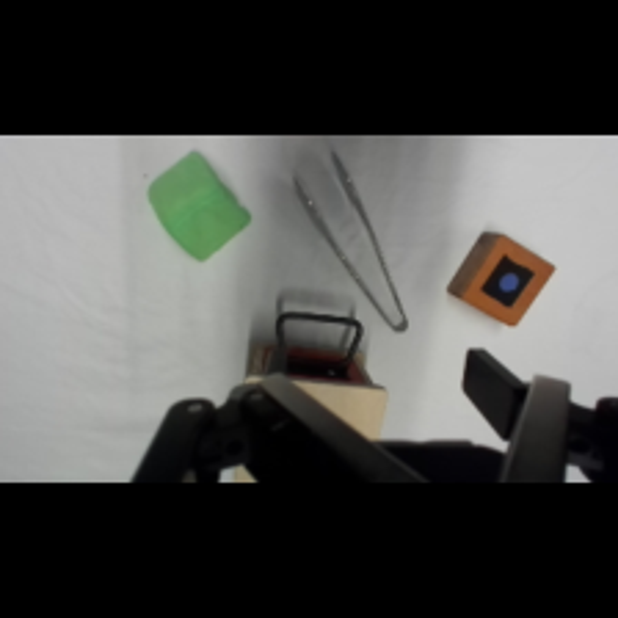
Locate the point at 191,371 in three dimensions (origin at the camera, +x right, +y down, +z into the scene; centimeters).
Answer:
(-16.4, 8.0, 46.1)

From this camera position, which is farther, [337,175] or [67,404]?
[67,404]

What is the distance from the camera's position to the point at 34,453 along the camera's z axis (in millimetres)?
477

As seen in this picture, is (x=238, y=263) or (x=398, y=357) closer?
(x=238, y=263)

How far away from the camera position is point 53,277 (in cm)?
41.5

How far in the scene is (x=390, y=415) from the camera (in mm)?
505

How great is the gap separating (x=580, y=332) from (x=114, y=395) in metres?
0.677

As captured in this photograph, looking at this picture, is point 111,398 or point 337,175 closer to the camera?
point 337,175

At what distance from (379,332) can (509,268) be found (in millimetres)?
180

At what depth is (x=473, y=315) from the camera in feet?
1.552

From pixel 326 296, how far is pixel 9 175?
1.300 feet

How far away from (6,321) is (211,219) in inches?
11.77

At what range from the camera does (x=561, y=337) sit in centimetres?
49.3

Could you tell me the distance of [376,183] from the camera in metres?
0.416

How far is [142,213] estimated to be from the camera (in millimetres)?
403

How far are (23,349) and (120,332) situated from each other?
126mm

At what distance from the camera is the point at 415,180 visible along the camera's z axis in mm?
419

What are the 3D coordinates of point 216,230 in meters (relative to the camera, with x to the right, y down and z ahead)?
(-0.112, -0.099, 0.400)

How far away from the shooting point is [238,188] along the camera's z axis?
1.328 ft

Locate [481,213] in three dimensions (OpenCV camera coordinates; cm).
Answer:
(22.4, -13.0, 43.6)

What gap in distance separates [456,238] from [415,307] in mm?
105
